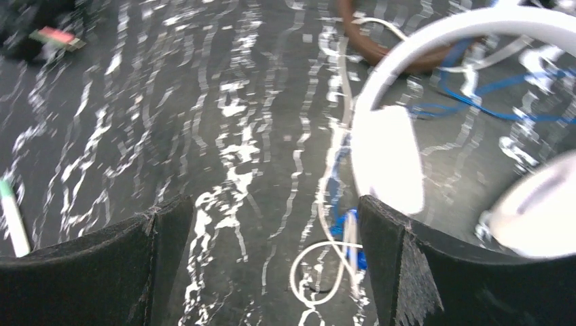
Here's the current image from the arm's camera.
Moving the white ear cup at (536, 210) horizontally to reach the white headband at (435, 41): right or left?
Left.
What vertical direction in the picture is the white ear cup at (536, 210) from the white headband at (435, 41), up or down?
Down.
